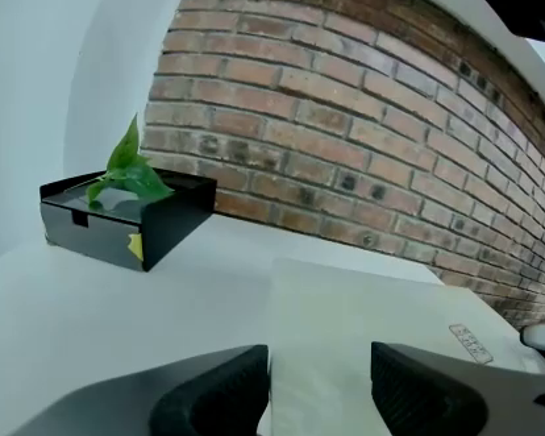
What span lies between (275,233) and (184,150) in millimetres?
294

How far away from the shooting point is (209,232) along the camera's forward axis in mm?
391

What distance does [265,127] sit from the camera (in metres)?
0.441

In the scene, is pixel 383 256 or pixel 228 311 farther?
pixel 383 256

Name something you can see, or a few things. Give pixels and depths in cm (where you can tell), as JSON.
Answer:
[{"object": "green plant", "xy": [141, 181], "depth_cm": 31.2}, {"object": "white table", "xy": [58, 323]}, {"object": "panel", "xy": [341, 348]}, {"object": "brick wall", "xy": [400, 165], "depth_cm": 42.1}]

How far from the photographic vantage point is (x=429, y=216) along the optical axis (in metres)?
0.438

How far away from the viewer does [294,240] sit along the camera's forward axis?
17.37 inches

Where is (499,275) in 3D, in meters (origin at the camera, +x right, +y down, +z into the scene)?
(0.881, 0.197, 0.441)

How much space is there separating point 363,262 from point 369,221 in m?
0.118

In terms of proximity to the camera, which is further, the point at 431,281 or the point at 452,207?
the point at 452,207

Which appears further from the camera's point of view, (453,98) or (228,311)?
(453,98)

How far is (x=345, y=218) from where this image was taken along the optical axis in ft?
1.539

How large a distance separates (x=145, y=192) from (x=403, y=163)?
539mm

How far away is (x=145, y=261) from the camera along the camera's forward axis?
23.2 centimetres

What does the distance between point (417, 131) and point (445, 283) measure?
500 mm

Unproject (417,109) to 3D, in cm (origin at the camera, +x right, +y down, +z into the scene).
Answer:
(33.7, -28.3, 38.4)

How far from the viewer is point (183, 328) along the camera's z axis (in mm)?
172

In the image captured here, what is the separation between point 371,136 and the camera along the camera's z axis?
416mm
